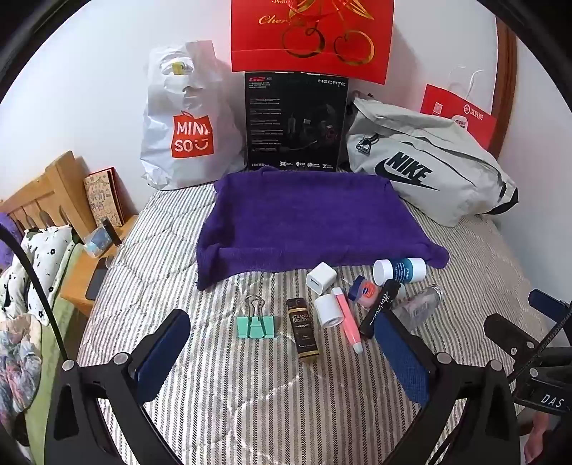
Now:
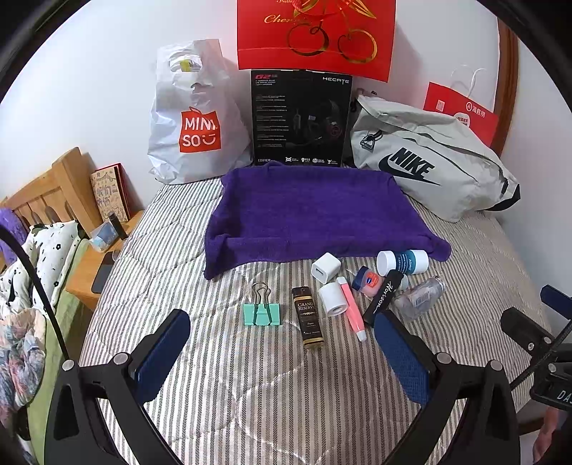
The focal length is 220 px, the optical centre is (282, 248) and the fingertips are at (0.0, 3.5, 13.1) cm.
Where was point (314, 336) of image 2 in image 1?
[309, 349]
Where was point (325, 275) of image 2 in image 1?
[320, 286]
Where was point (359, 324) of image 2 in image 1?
[355, 336]
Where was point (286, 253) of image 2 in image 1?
[280, 263]
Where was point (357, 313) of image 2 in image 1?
[353, 325]
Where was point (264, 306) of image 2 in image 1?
[258, 319]
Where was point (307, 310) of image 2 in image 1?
[302, 322]
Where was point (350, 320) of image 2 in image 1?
[346, 332]
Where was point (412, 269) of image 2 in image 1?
[409, 278]
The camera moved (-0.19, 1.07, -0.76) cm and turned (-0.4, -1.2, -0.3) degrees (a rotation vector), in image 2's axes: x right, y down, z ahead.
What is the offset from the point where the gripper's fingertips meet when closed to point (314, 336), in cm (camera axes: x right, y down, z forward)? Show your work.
Match in image 1: (309, 349)
Lens distortion: too large to triangulate
Depth ≈ 22.3 cm
Right of the camera ≈ 3.4 cm
Down from the camera ≈ 9.5 cm
Offset = (right, down, depth) - fingertips = (3.4, 9.5, 22.3) - (0.0, 3.5, 13.1) = (3.4, 6.0, 9.2) cm
Would closing now pinch that exact spot? no
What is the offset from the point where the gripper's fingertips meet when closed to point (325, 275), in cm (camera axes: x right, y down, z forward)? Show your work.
Match in image 1: (320, 286)
Lens distortion: small
Without the rotation = (320, 286) rotated by (0.4, 1.2, 0.3) degrees = (325, 285)
Shift in y = 285 - 275 = 10 px
Pixels from centre = 285 - 248 = 37 px
Depth = (focal length * move down - pixels from centre * move ahead) / shift = (220 * 1.07 - 37 * (-0.76)) / 10 = (235.4 - (-28.12)) / 10 = 263.52 / 10 = 26.4 cm
Right of the camera ≈ 5.1 cm
Down from the camera ≈ 3.4 cm
Offset = (right, down, depth) - fingertips = (5.1, 3.4, 26.4) - (0.0, 3.5, 13.1) = (5.1, -0.1, 13.3) cm
Would closing now pinch that exact spot? no
